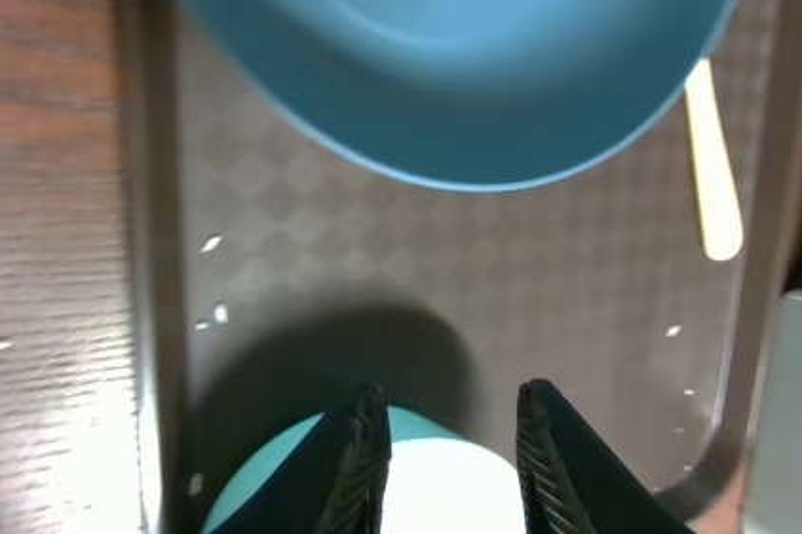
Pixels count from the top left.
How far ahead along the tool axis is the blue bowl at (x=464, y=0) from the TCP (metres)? 0.153 metres
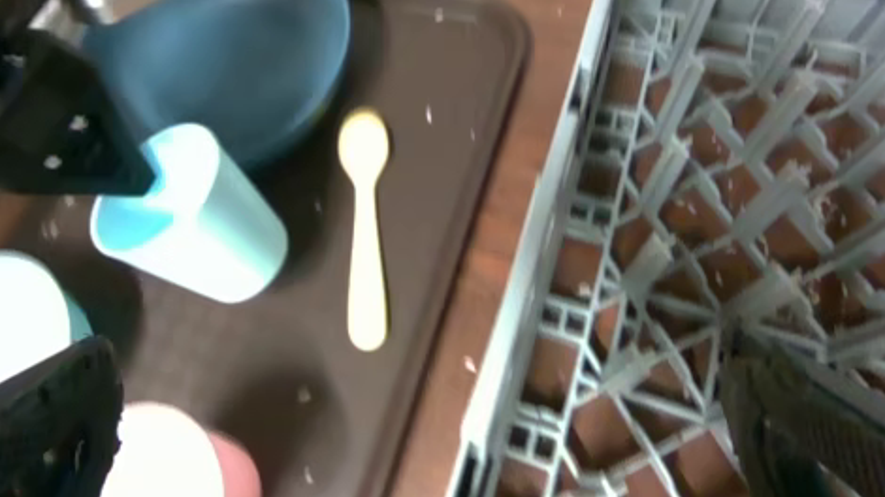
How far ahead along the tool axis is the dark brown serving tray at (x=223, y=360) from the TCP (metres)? 0.210 metres
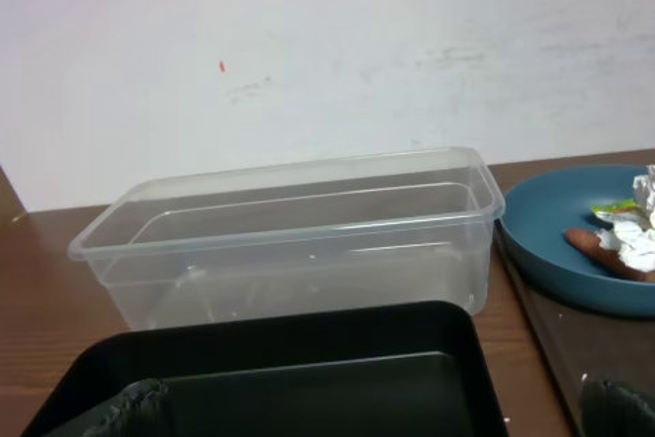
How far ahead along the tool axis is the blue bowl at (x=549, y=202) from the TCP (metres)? 0.350 metres
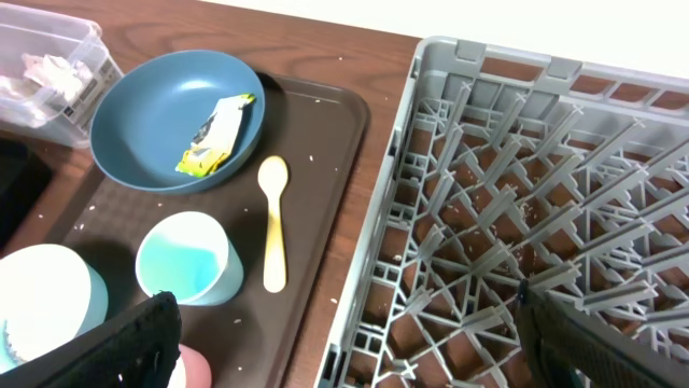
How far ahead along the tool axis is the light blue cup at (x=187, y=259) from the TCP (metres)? 0.197 metres
